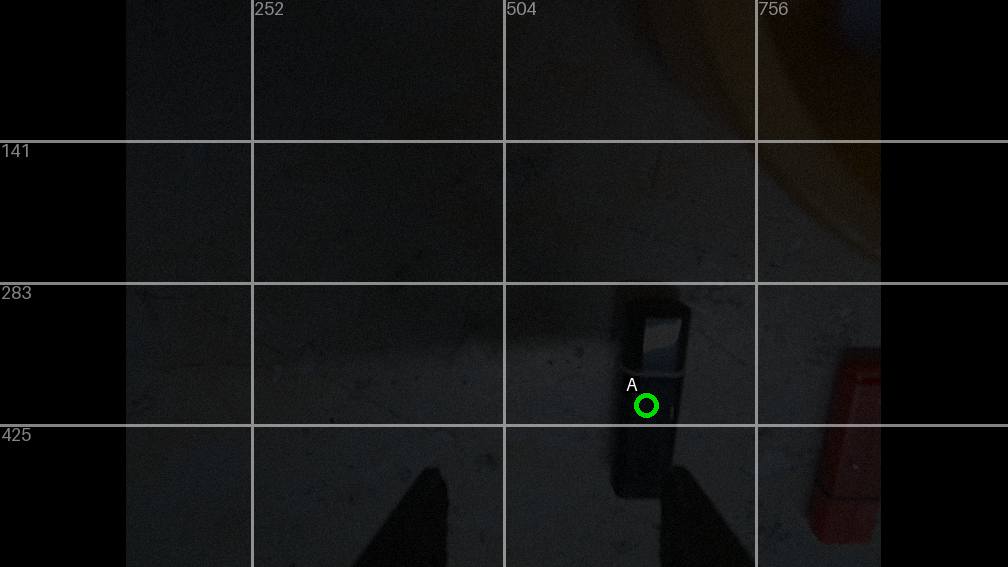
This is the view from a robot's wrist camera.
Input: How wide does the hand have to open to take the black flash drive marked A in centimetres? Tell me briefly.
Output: Around 1.8 cm, I'd say.
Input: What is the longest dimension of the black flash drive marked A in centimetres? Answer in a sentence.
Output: I'd say 5.7 cm.
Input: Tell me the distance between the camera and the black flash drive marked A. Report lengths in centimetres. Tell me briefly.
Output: Estimated at 12.5 cm.
